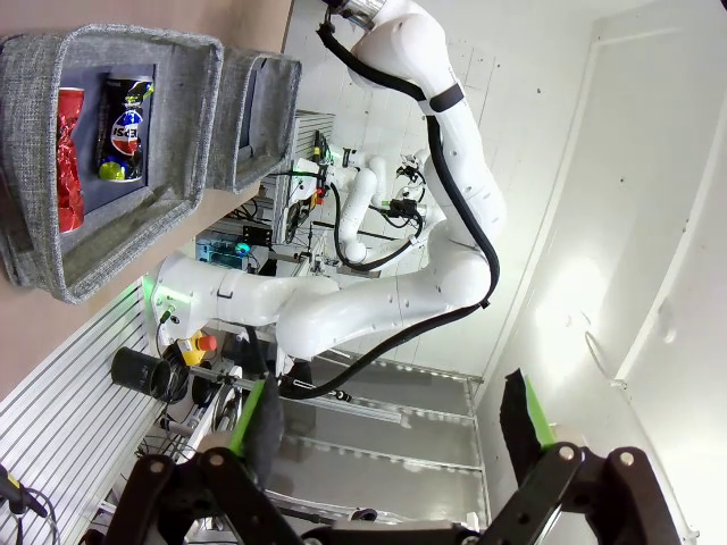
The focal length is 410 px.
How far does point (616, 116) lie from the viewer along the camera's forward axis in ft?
7.95

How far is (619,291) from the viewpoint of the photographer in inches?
87.29

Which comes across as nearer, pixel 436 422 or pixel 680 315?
pixel 680 315

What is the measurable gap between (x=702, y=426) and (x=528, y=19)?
10.369 feet

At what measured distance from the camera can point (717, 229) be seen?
142.2cm

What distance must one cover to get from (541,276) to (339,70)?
253.0 centimetres

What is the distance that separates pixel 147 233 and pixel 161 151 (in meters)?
0.14

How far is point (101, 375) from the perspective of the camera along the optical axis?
64.9 centimetres

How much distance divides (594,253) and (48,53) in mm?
3019

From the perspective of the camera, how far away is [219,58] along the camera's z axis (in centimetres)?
42.1

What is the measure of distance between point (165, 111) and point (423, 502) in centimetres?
326.8

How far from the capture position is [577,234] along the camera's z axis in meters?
2.92

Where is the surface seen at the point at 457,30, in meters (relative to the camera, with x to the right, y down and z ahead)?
(0.725, -2.041, 2.907)

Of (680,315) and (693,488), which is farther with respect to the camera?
(680,315)

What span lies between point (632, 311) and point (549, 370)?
1075 millimetres

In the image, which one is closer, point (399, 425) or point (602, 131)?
point (602, 131)

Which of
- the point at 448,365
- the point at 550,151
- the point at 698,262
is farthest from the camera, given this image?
the point at 448,365

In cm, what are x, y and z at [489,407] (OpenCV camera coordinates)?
(120.3, 128.7, 387.8)

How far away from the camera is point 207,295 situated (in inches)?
32.18

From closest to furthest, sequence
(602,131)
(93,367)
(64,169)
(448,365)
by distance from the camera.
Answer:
(64,169)
(93,367)
(602,131)
(448,365)

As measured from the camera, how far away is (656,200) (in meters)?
1.93

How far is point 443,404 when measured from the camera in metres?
4.08

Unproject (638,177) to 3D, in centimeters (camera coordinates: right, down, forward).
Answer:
(167.9, -62.7, 212.5)
